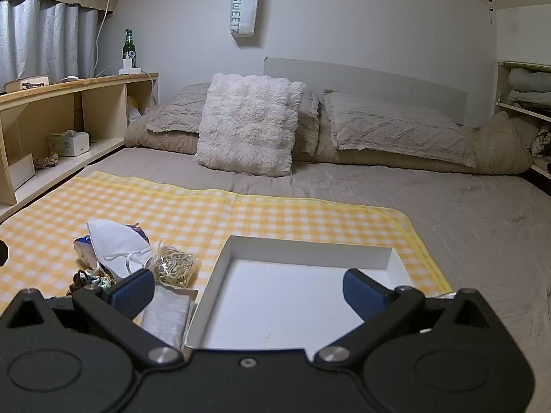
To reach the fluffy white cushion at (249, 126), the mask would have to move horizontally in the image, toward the right.
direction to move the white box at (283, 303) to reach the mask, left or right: left
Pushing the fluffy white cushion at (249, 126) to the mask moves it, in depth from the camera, closer
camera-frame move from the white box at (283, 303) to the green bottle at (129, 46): 70.1 cm to the left, 97.5 cm up and 85.8 cm forward
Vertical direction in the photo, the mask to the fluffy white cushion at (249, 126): up.
